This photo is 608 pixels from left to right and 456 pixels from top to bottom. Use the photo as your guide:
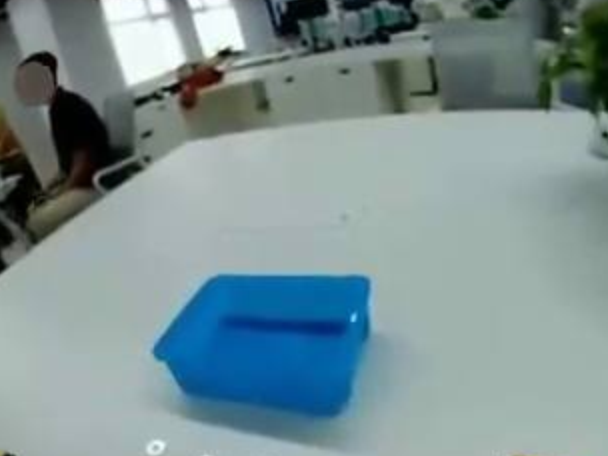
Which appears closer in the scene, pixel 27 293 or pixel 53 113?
pixel 27 293

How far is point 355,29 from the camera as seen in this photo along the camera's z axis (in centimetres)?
506.8

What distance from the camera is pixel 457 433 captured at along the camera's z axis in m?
0.264

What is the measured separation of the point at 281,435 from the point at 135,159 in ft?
6.448

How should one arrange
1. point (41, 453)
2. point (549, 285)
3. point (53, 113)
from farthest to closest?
1. point (53, 113)
2. point (549, 285)
3. point (41, 453)

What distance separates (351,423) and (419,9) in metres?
5.597

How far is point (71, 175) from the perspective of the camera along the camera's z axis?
6.114 ft

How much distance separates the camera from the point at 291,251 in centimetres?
54.6

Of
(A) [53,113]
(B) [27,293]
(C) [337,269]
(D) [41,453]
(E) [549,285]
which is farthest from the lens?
(A) [53,113]

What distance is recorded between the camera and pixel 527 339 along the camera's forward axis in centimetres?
32.5

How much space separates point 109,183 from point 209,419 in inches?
73.55

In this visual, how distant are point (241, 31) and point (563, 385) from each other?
665.9 centimetres

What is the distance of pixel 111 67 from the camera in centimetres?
383.2

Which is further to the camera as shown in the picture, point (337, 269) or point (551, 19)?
point (551, 19)

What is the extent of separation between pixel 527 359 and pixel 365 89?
248.8 cm

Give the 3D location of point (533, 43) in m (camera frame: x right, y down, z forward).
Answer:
(0.868, -0.694, 1.305)

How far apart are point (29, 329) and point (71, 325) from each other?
0.083 m

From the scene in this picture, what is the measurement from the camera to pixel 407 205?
0.594m

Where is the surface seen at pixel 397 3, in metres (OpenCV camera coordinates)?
(1.325, -3.048, 5.073)

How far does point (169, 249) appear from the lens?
629 mm

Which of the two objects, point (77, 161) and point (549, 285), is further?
point (77, 161)

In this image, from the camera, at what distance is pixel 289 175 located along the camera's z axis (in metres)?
0.805

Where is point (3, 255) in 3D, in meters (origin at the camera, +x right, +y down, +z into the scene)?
(-1.761, 0.134, 2.031)
